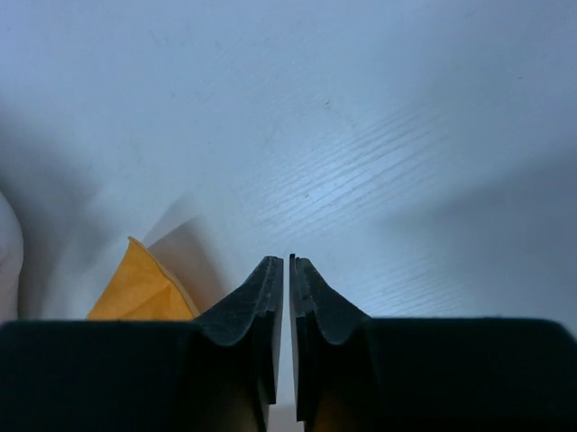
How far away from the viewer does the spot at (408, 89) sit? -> 203 mm
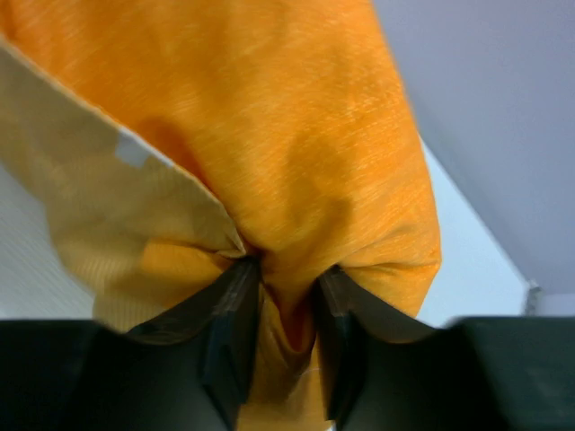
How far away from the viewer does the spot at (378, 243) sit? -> 126 mm
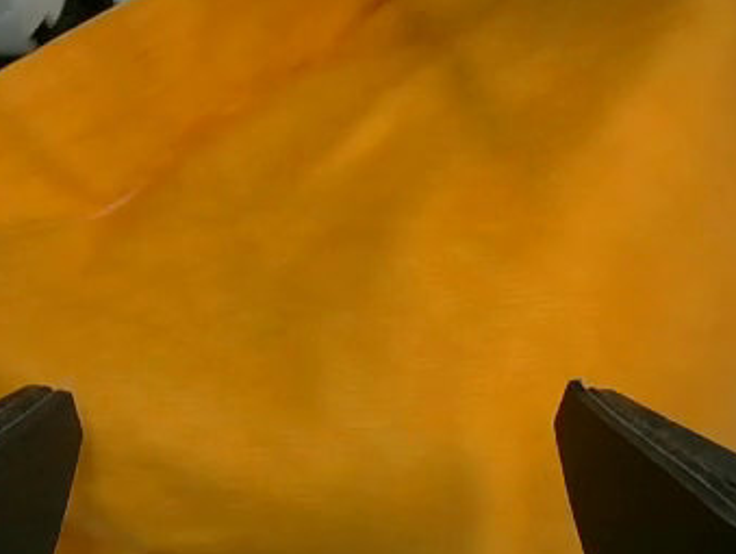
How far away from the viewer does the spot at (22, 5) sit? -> 347 mm
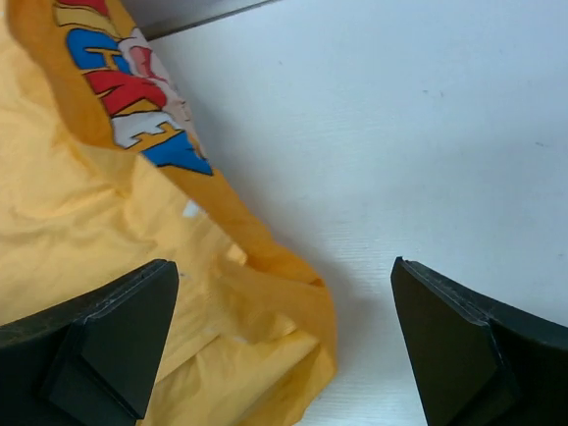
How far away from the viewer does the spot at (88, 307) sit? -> 93 mm
